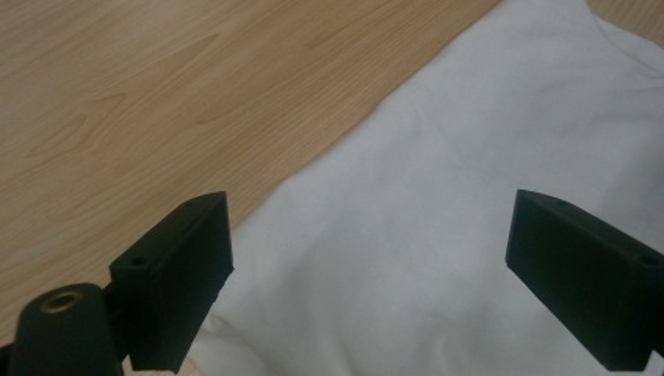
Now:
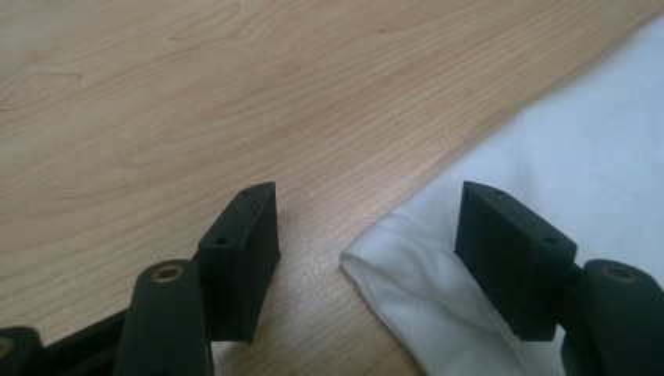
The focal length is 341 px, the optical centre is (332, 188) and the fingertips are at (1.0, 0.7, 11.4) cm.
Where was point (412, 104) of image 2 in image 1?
[218, 182]
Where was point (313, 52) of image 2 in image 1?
[145, 150]
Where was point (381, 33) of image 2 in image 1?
[199, 125]
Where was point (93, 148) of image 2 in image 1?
out of view
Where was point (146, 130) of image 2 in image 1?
[8, 240]
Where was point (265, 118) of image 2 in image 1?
[104, 214]
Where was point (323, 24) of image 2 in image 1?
[153, 123]
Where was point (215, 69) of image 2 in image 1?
[64, 178]
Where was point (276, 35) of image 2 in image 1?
[114, 139]
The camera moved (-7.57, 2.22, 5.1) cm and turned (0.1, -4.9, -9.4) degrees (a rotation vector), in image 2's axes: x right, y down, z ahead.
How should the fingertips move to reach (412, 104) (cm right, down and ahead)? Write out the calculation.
Match in image 1: (218, 182)
Lens distortion: small
Corrected for the turn = (218, 182) rotated by (-0.1, 4.9, 9.4) degrees = (252, 167)
Parallax in x = 252 - 412 = -160 px
Pixels from centre = 252 - 332 = -80 px
Depth = (focal length * move right - pixels from centre * move ahead) / parallax = (341 * (-7.57) - (-80) * 5.1) / (-160) = (-2581.37 - (-408)) / (-160) = -2173.37 / (-160) = 13.6 cm
Right of the camera = (x - centre x) * depth / focal length = (412 - 332) * 13.6 / 341 = 3.2 cm
Down from the camera = (y - centre y) * depth / focal length = (104 - 188) * 13.6 / 341 = -3.4 cm
Offset = (right, down, depth) - fingertips = (3.2, -3.4, 13.6) - (1.0, 0.7, 11.4) = (2.2, -4.1, 2.2) cm
Between the fingers? no
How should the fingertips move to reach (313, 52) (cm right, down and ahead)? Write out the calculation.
Match in image 1: (145, 150)
Lens distortion: small
Corrected for the turn = (145, 150) rotated by (-0.1, 4.9, 9.4) degrees = (189, 126)
Parallax in x = 189 - 313 = -124 px
Pixels from centre = 189 - 332 = -143 px
Depth = (focal length * move right - pixels from centre * move ahead) / parallax = (341 * (-7.57) - (-143) * 5.1) / (-124) = (-2581.37 - (-729.3)) / (-124) = -1852.07 / (-124) = 14.9 cm
Right of the camera = (x - centre x) * depth / focal length = (313 - 332) * 14.9 / 341 = -0.8 cm
Down from the camera = (y - centre y) * depth / focal length = (52 - 188) * 14.9 / 341 = -5.9 cm
Offset = (right, down, depth) - fingertips = (-0.8, -5.9, 14.9) - (1.0, 0.7, 11.4) = (-1.8, -6.6, 3.5) cm
Between the fingers? no
